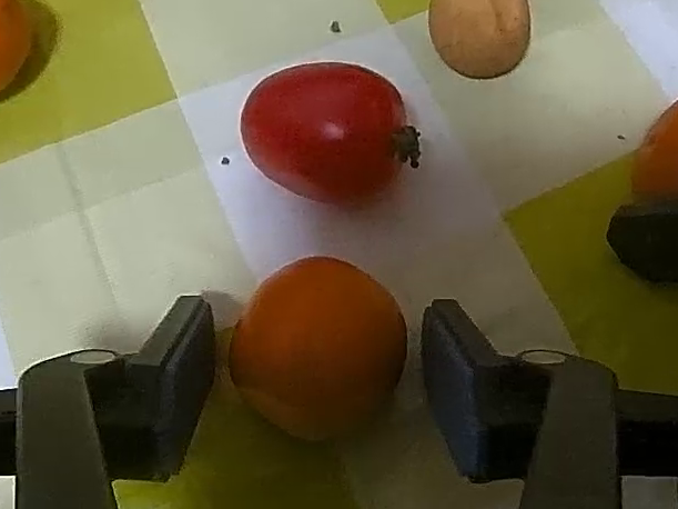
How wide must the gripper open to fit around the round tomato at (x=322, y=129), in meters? Best guess: 0.037 meters.
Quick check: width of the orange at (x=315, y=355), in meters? I'd estimate 0.030 meters.
